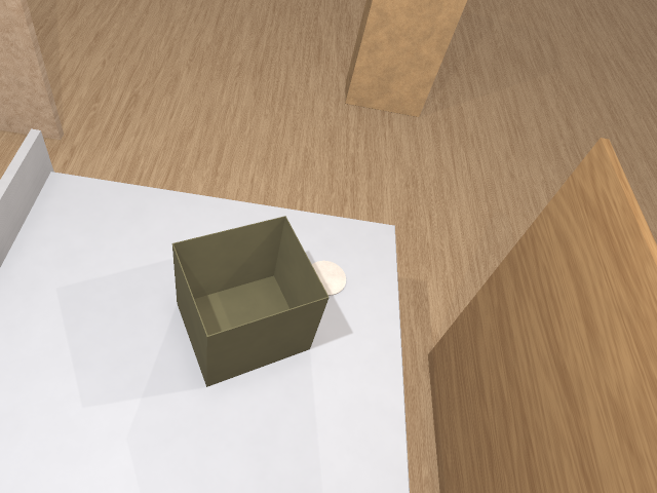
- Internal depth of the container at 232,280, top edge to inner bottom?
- 0.206 meters
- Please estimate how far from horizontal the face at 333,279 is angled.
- 0 deg
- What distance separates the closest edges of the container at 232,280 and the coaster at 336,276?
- 0.063 meters
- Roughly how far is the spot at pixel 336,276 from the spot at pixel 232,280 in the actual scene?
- 0.238 meters
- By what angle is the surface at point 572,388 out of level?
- 90 deg
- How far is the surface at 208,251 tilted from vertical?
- 0 deg
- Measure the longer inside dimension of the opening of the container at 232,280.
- 0.214 meters
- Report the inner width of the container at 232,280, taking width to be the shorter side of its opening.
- 0.189 meters
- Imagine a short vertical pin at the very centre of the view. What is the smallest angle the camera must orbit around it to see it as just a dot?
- 39 deg
